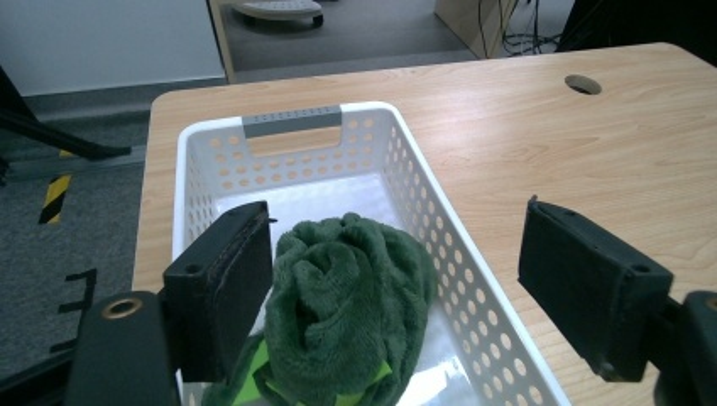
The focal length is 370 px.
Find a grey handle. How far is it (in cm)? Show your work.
Pixel: (274, 122)
Opposite edges: (245, 127), (340, 114)
Span in pixels = sqrt((340 - 245)**2 + (127 - 114)**2) = 96 px
True span ~ 7.7 cm
Depth = focal length * true span / span in pixels = 370 * 7.7 / 96 = 29.7 cm
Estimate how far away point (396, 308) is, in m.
0.221
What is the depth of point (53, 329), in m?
0.824
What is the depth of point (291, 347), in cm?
15.7
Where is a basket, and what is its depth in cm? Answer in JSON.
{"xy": [357, 171], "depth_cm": 35.0}
